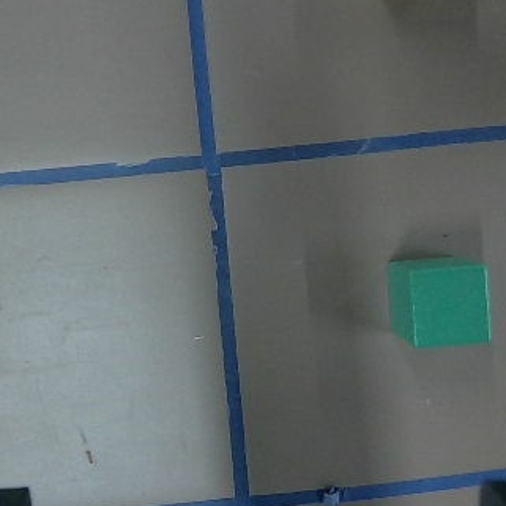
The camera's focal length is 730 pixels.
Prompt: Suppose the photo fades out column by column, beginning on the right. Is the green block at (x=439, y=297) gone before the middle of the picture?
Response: yes

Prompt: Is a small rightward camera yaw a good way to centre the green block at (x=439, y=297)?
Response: yes

